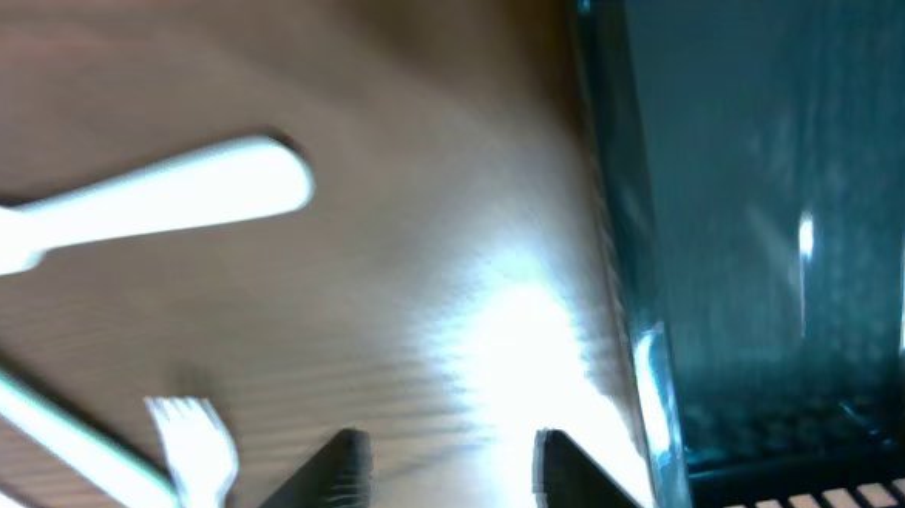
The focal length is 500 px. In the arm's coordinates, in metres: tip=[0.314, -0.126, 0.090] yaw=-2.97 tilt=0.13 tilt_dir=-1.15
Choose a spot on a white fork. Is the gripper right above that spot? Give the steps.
White fork: at (199, 447)
Spot straight below the gripper: (452, 287)
Error right in the image ≈ -0.108 m
Error up in the image ≈ -0.077 m
Image right, in the arm's axes = (cos(yaw), sin(yaw)) = (cos(-2.97), sin(-2.97)) = (-0.985, -0.171)
Image up, in the arm's axes = (-sin(yaw), cos(yaw)) = (0.171, -0.985)
Move = error right · image right + error up · image up = -0.108 · (-0.985, -0.171) + (-0.077) · (0.171, -0.985) = (0.093, 0.094) m
Target = tip + move = (0.314, -0.126) + (0.093, 0.094) = (0.407, -0.032) m
Length of the move = √(0.093² + 0.094²) = 0.132 m
Lined up (within 0.02 m)? 0.132 ≥ 0.02, so no
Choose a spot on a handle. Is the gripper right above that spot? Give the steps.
Handle: at (121, 473)
Spot straight below the gripper: (452, 287)
Error right in the image ≈ -0.146 m
Error up in the image ≈ -0.090 m
Image right, in the arm's axes = (cos(yaw), sin(yaw)) = (cos(-2.97), sin(-2.97)) = (-0.985, -0.171)
Image up, in the arm's axes = (-sin(yaw), cos(yaw)) = (0.171, -0.985)
Move = error right · image right + error up · image up = -0.146 · (-0.985, -0.171) + (-0.090) · (0.171, -0.985) = (0.128, 0.114) m
Target = tip + move = (0.314, -0.126) + (0.128, 0.114) = (0.442, -0.012) m
Length of the move = √(0.128² + 0.114²) = 0.171 m
Lined up (within 0.02 m)? 0.171 ≥ 0.02, so no
